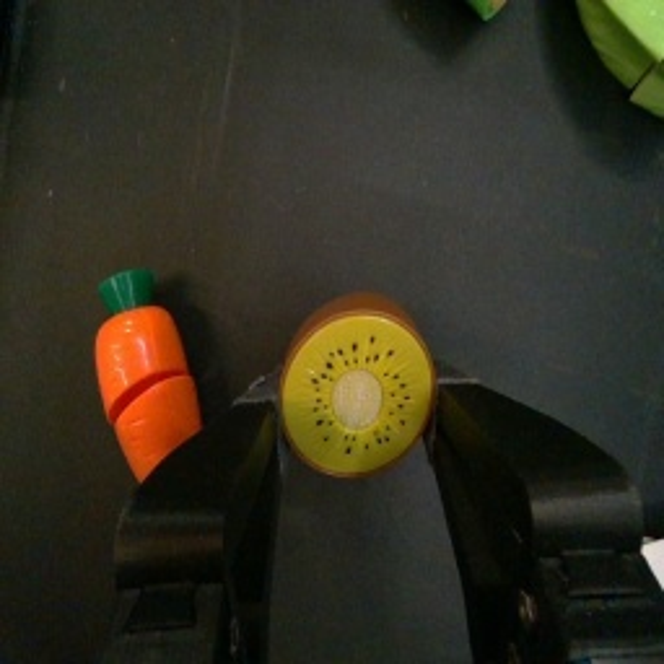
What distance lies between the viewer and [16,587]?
17.8 cm

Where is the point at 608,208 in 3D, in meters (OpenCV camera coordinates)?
(0.123, -0.041, 0.181)

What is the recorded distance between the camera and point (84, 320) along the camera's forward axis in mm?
177

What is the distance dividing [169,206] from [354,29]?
100 mm

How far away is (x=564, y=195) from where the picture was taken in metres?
0.181

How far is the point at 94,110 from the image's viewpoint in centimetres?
17.7

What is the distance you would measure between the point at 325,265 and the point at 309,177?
0.098ft

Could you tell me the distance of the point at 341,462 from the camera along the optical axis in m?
0.109

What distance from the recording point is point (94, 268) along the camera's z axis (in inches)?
6.97

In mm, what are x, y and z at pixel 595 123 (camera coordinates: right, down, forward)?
(117, -70, 181)

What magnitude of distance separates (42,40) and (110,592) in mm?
185

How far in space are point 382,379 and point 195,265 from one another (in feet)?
0.353

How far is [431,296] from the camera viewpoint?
0.179 meters

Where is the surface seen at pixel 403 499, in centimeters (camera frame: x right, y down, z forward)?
(3.1, 5.6, 18.0)

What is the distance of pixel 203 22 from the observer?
0.177 m

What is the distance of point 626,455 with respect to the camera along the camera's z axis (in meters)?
0.182

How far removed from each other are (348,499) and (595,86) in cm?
17.7

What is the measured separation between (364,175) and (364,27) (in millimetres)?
49
